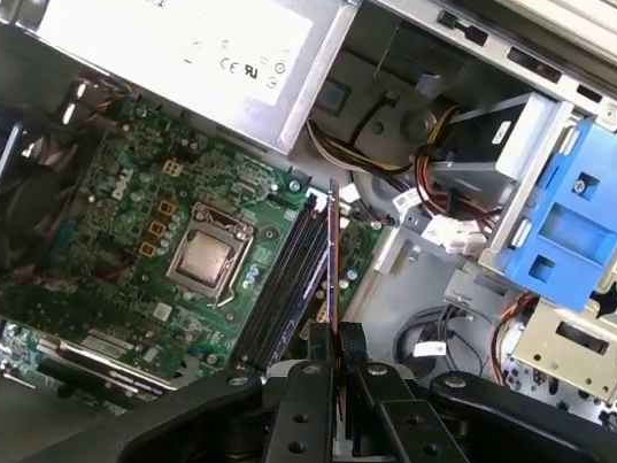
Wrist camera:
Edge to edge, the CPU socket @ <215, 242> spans 5 centimeters.
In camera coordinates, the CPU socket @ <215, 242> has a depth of 36 centimeters.
